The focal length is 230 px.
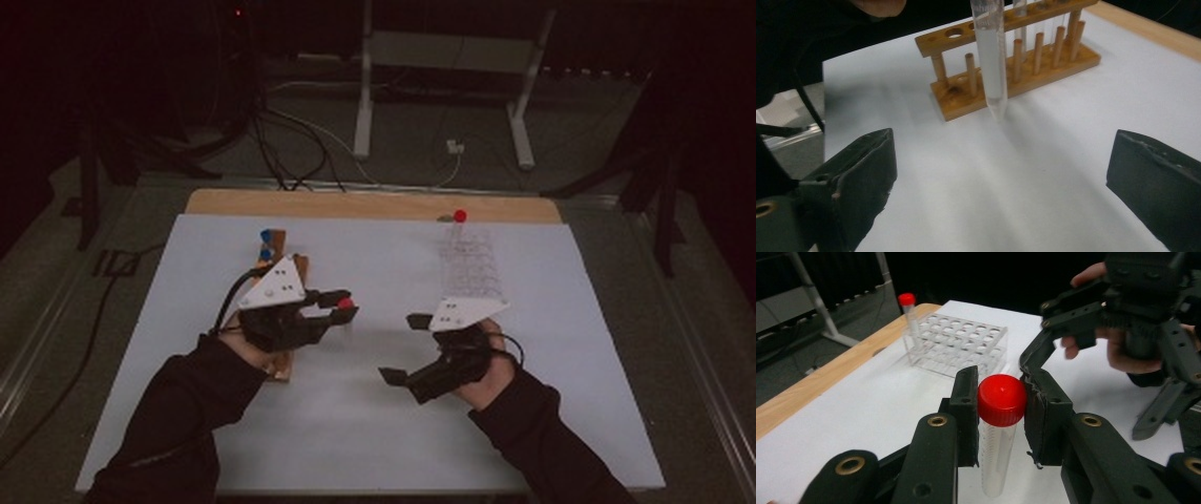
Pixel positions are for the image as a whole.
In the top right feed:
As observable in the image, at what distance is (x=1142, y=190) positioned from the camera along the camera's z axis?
0.072 meters

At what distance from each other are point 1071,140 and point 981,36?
0.569 ft

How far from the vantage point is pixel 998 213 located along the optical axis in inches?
8.14

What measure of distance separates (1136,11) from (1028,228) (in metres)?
1.527

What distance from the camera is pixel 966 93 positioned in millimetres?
298

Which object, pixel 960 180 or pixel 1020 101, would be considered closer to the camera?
pixel 960 180

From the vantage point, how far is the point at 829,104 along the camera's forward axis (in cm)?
33.7

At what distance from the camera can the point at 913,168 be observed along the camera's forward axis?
0.248 m

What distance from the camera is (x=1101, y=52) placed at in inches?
14.05

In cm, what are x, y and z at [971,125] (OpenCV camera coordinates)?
(-0.8, 0.0, 28.2)

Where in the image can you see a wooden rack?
(1008, 63)

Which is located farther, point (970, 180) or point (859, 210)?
point (970, 180)

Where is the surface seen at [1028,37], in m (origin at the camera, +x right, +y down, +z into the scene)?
(0.089, -0.157, 0.403)

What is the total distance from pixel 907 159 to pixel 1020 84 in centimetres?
16.9

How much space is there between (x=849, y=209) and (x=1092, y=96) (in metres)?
0.302

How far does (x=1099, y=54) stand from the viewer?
12.81 inches

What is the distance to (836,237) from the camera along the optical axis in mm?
60

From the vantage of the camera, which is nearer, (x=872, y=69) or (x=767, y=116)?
(x=872, y=69)
